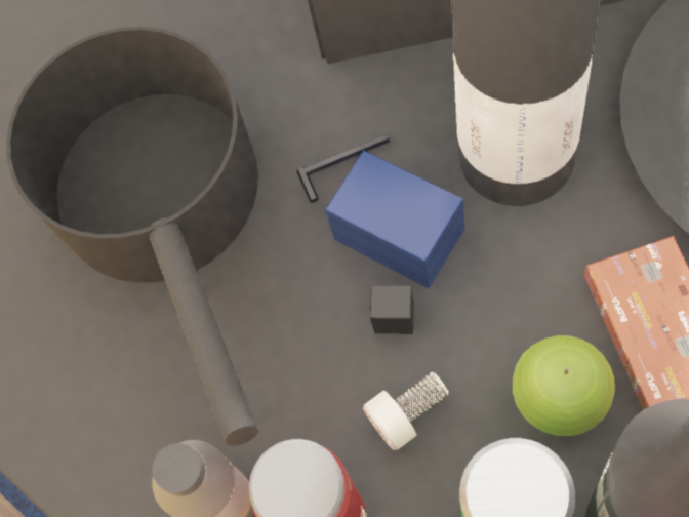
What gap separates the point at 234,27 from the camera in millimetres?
950

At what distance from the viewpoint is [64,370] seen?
0.855 metres

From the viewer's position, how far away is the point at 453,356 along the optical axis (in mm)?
825

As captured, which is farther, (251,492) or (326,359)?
(326,359)

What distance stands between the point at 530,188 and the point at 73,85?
356 mm

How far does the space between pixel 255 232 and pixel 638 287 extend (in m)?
0.285

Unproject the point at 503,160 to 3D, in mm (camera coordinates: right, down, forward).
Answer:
(110, -68, 796)

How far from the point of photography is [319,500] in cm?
66.8

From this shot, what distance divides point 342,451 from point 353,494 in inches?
4.17

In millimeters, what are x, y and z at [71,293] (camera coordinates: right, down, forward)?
(-210, 27, 878)

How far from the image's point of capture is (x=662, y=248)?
0.815 m

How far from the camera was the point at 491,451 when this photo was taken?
675mm

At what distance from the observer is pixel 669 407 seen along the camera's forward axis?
23.31 inches

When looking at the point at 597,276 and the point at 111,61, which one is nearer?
the point at 597,276

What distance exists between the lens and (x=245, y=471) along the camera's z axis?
0.812 meters

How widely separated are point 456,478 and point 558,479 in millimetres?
138

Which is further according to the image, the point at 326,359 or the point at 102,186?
the point at 102,186
